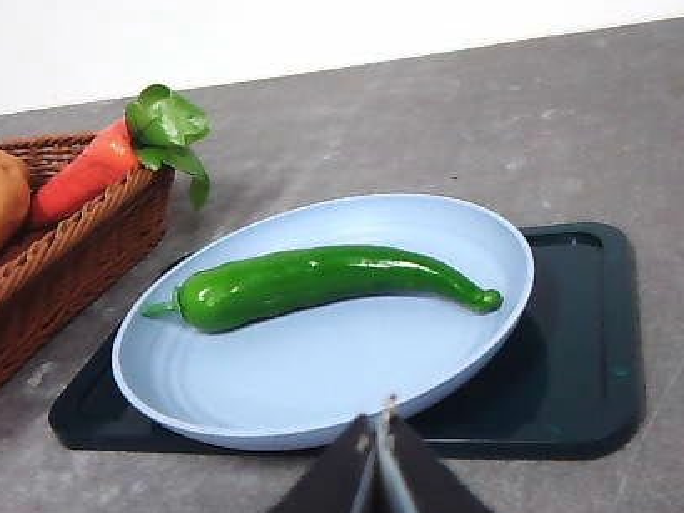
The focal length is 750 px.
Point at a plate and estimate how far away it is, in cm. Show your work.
Pixel: (276, 383)
Edge pixels: (120, 390), (529, 251)
Apparent span = sqrt((529 - 120)^2 + (390 - 251)^2) = 432 px
Physical span: about 18.8 cm
Distance = focal length * physical span / apparent span = 750 * 18.8 / 432 = 32.6 cm
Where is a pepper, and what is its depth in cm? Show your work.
Pixel: (232, 294)
Edge pixels: (174, 295), (462, 274)
Apparent span = sqrt((462 - 174)^2 + (295 - 274)^2) = 289 px
Physical span: about 14.3 cm
Distance = focal length * physical span / apparent span = 750 * 14.3 / 289 = 37.1 cm
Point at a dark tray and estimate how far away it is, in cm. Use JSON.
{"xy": [558, 395], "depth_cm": 30.0}
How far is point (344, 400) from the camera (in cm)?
32.3
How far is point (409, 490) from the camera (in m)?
0.100
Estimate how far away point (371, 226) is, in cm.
42.4
